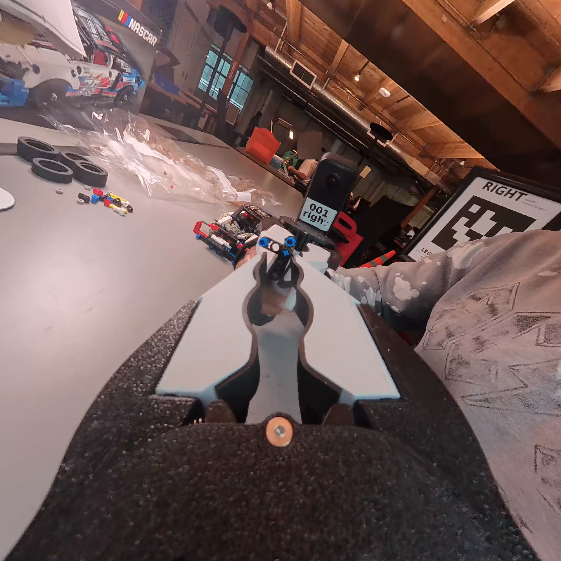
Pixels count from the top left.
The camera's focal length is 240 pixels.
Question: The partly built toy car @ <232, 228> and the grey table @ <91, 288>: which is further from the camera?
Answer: Looks like the partly built toy car.

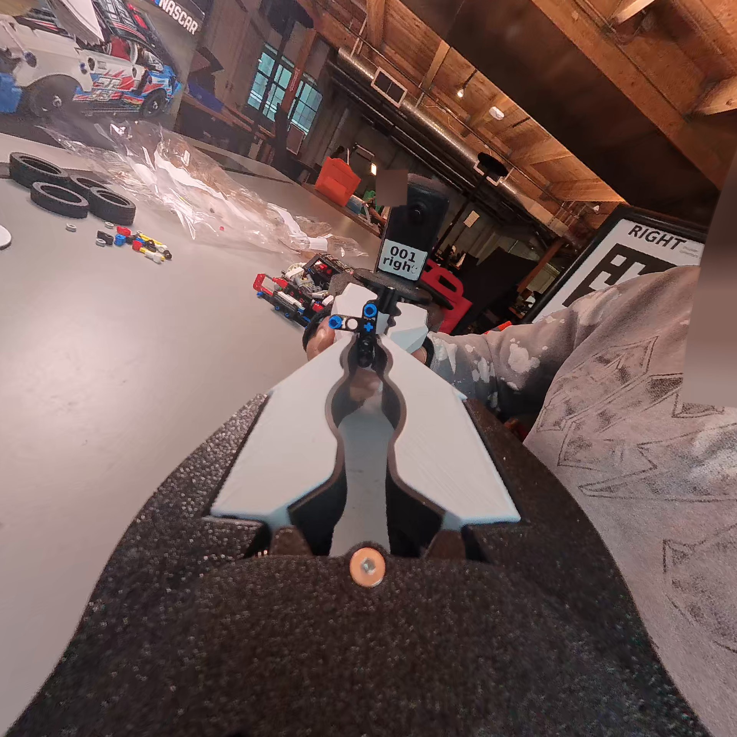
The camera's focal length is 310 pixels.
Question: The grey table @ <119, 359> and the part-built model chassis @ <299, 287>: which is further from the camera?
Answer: Looks like the part-built model chassis.

